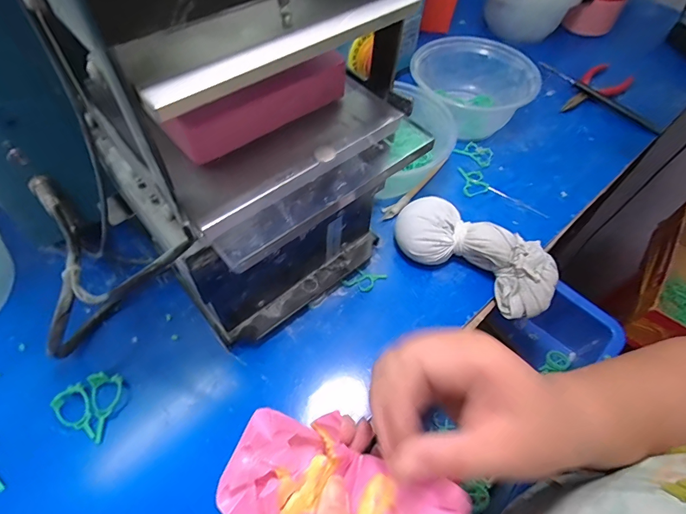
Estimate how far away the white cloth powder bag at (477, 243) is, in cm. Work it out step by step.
Opposite edges: (403, 208), (552, 300)
Actual span ≈ 15.0 cm
Apparent span = √((552 - 403)² + (300 - 208)²) = 175 px
Focal length ≈ 400 px
Distance = focal length × actual span / apparent span = 400 × 15.0 / 175 = 34.3 cm
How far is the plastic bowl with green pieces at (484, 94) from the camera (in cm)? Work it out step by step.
Opposite edges: (428, 42), (496, 132)
Actual span ≈ 12.9 cm
Apparent span = √((496 - 428)² + (132 - 42)²) = 113 px
Distance = focal length × actual span / apparent span = 400 × 12.9 / 113 = 45.7 cm
